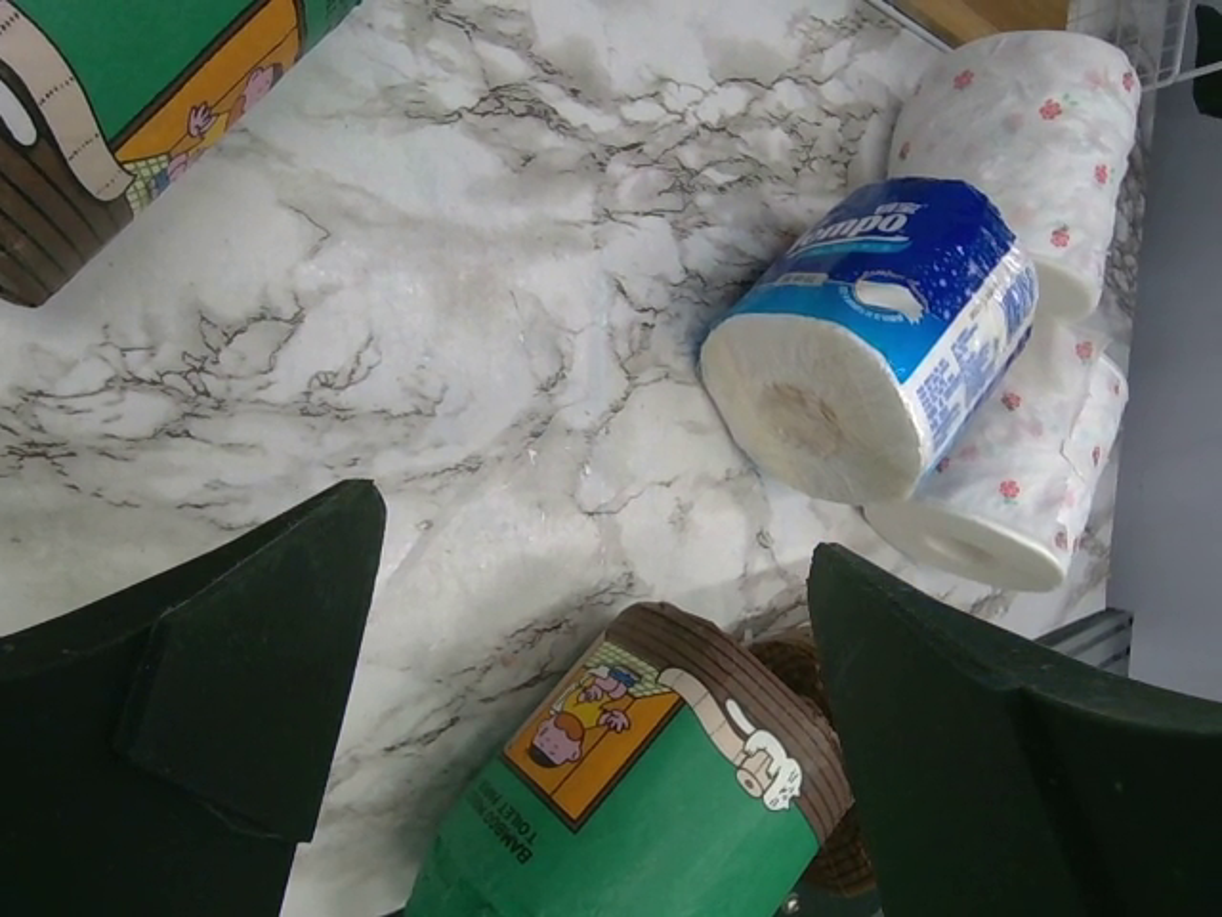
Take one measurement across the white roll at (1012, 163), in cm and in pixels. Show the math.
Real size ≈ 10.9 cm
Endpoints: (894, 138), (1118, 186)
Size in pixels = √((1118 - 894)² + (186 - 138)²) = 229 px
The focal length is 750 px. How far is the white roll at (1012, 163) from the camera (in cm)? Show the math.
Depth = focal length × real size / size in pixels = 750 × 10.9 / 229 = 35.7 cm
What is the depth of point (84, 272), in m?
0.206
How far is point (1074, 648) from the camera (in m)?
0.663
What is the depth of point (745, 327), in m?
0.303
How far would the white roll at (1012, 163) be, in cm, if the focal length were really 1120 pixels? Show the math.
Depth = focal length × real size / size in pixels = 1120 × 10.9 / 229 = 53.3 cm
